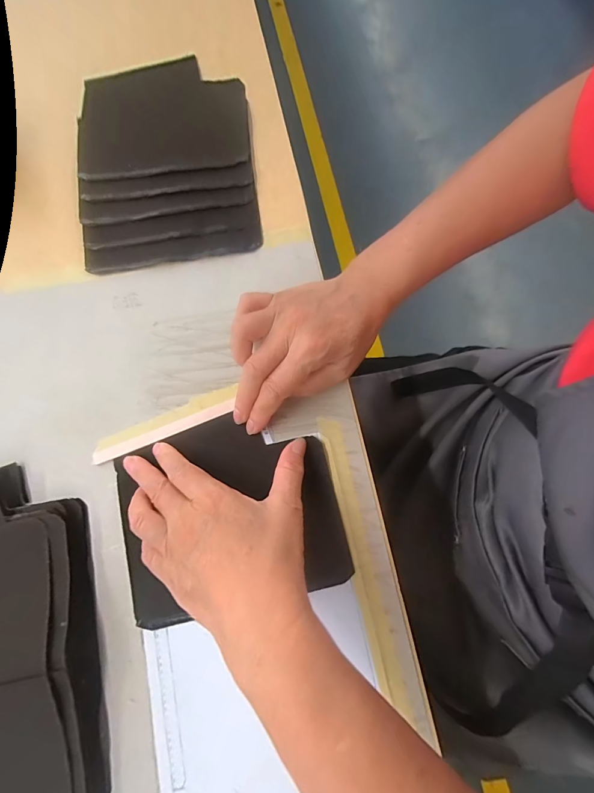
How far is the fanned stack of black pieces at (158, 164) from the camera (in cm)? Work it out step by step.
Edge pixels: (172, 59), (172, 263)
Actual size ~ 20.5 cm
Size in pixels = 263 - 59 = 204 px
Focal length ~ 360 px
Depth = focal length * actual size / size in pixels = 360 * 20.5 / 204 = 36.2 cm
